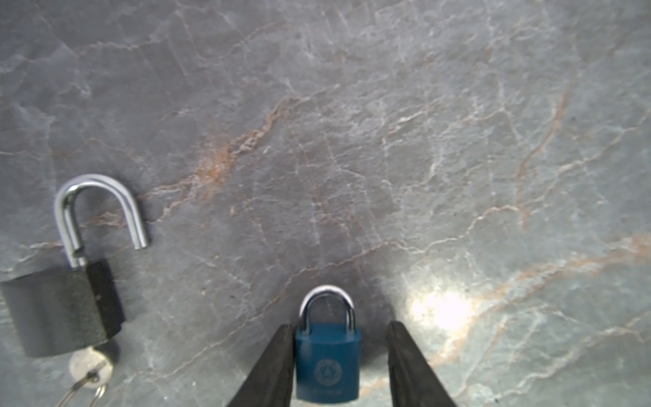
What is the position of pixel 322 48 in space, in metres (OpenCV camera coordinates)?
(-0.001, -0.050, 0.083)

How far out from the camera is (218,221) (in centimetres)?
9.5

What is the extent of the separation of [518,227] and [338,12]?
97 mm

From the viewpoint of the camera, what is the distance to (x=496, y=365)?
0.315ft

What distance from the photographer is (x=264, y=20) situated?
0.08 m

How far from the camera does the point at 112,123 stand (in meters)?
0.09

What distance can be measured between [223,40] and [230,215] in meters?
0.06

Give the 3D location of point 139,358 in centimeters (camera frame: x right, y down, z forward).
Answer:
(-7.9, 6.1, 10.6)

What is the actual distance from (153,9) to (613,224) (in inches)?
7.13

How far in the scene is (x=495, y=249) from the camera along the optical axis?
89mm

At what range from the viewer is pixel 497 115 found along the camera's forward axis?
8.2 centimetres

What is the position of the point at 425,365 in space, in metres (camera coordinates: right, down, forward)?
(0.030, 0.045, 0.071)

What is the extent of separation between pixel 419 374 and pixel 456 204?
54 mm

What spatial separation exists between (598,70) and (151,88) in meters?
0.16

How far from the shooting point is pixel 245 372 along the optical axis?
0.340 ft

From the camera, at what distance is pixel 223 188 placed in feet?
0.30

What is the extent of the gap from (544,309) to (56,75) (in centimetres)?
20.1

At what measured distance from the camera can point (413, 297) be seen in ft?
0.31
